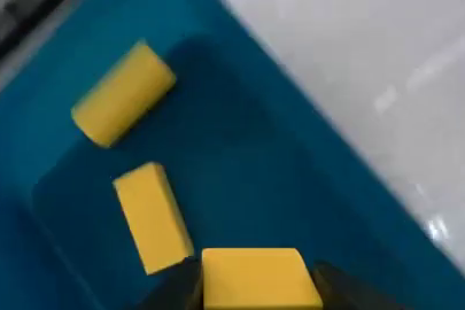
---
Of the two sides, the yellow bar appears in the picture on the left.
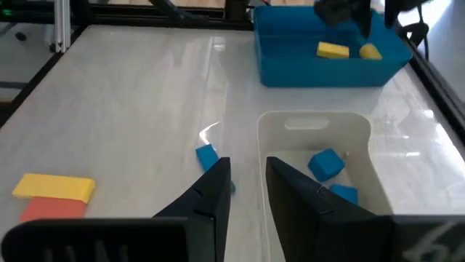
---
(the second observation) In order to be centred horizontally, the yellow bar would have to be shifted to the right.
